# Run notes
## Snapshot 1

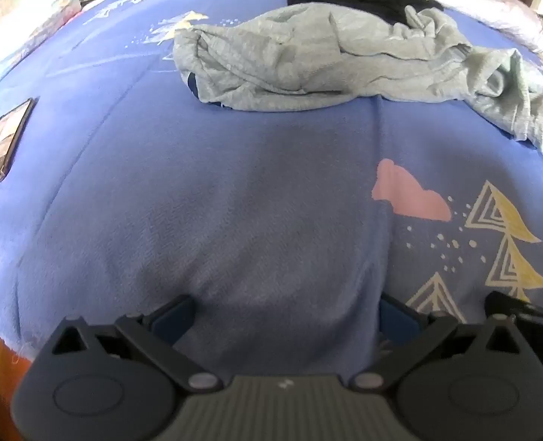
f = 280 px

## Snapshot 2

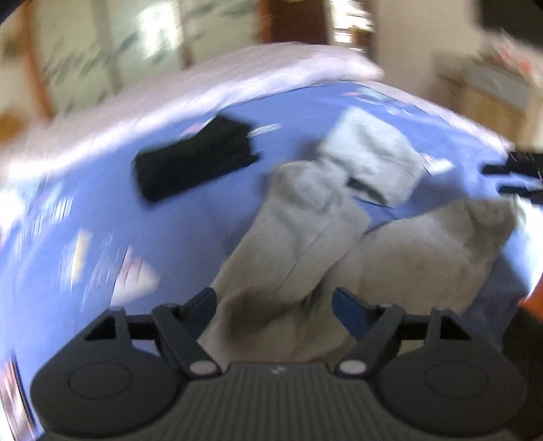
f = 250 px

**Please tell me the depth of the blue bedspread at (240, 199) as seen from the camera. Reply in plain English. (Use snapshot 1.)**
Roughly 16.6 cm.

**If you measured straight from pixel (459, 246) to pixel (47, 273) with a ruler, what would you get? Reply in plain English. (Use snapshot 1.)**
26.7 cm

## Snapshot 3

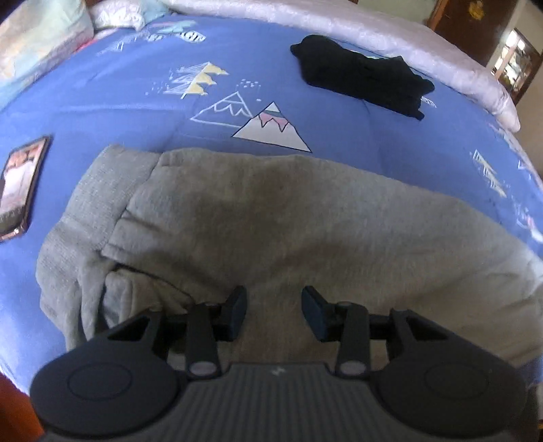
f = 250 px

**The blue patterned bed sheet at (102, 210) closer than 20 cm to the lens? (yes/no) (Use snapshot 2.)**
No.

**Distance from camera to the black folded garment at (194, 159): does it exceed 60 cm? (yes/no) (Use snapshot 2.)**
No.

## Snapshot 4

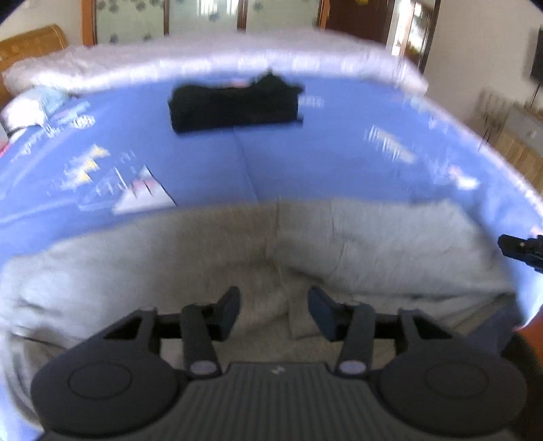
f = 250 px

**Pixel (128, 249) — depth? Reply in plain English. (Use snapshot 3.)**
That's 10.6 cm.

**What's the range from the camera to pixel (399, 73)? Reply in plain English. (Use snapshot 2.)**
Looks like 153.7 cm.

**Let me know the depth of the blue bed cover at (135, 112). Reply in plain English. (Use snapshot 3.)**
The depth is 25.0 cm.

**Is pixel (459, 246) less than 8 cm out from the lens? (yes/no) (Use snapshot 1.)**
No.

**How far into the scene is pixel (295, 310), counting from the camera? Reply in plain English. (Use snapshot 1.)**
Roughly 13.2 cm.

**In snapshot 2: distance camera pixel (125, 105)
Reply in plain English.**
Approximately 83.3 cm.

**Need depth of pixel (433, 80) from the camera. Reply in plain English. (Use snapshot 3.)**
Maybe 60.9 cm.

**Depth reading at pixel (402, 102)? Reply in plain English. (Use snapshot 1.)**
22.8 cm, roughly.

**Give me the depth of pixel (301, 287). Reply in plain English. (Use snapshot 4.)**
19.0 cm.

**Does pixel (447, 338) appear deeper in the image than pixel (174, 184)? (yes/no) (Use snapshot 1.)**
No.

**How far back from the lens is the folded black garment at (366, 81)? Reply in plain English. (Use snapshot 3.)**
Depth: 34.6 cm.

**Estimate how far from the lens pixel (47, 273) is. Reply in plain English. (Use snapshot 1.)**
Roughly 13.7 cm.

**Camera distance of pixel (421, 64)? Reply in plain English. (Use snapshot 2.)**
Somewhere near 130.3 cm.

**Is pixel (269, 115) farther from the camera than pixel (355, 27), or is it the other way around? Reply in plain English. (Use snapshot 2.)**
Farther: pixel (355, 27)

